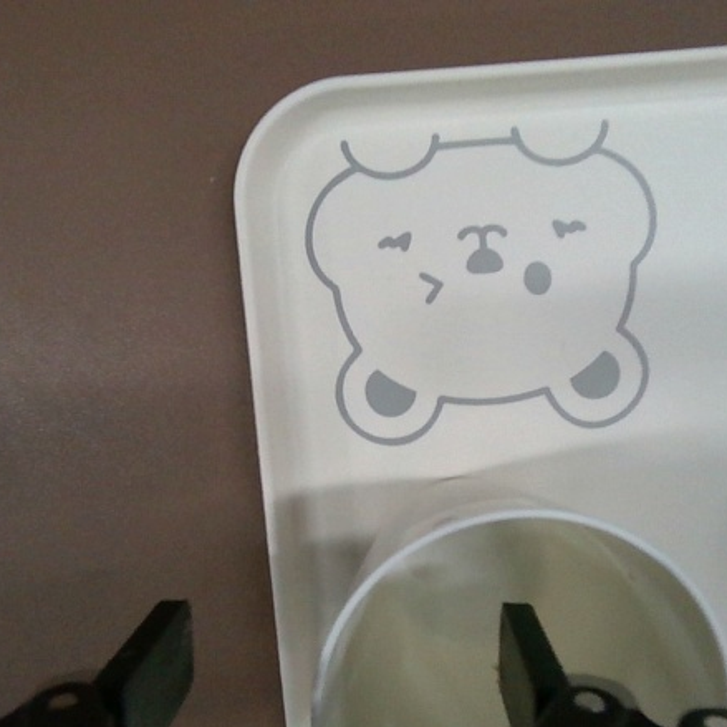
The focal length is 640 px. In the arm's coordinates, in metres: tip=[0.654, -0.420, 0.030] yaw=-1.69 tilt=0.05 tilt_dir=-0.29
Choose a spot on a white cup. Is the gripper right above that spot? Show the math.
White cup: pixel (409, 721)
Going straight down, the gripper lands at: (344, 647)
Gap right in the image ≈ 0.016 m
Gap up in the image ≈ -0.016 m
Image right, in the arm's axes = (cos(yaw), sin(yaw)) = (cos(-1.69), sin(-1.69)) = (-0.119, -0.993)
Image up, in the arm's axes = (-sin(yaw), cos(yaw)) = (0.993, -0.119)
Move = gap right · image right + gap up · image up = 0.016 · (-0.119, -0.993) + (-0.016) · (0.993, -0.119) = (-0.018, -0.014) m
New position = tip + move = (0.654, -0.420) + (-0.018, -0.014) = (0.636, -0.434) m
Distance to move = √((-0.018)² + (-0.014)²) = 0.023 m
Lined up (within 0.02 m)? 0.023 ≥ 0.02, so no
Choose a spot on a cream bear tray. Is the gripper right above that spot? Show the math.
Cream bear tray: pixel (598, 285)
Going straight down, the gripper lands at: (344, 647)
Gap right in the image ≈ 0.077 m
Gap up in the image ≈ 0.095 m
Image right, in the arm's axes = (cos(yaw), sin(yaw)) = (cos(-1.69), sin(-1.69)) = (-0.119, -0.993)
Image up, in the arm's axes = (-sin(yaw), cos(yaw)) = (0.993, -0.119)
Move = gap right · image right + gap up · image up = 0.077 · (-0.119, -0.993) + 0.095 · (0.993, -0.119) = (0.085, -0.088) m
New position = tip + move = (0.654, -0.420) + (0.085, -0.088) = (0.739, -0.508) m
Distance to move = √(0.085² + (-0.088)²) = 0.122 m
Lined up (within 0.02 m)? 0.122 ≥ 0.02, so no
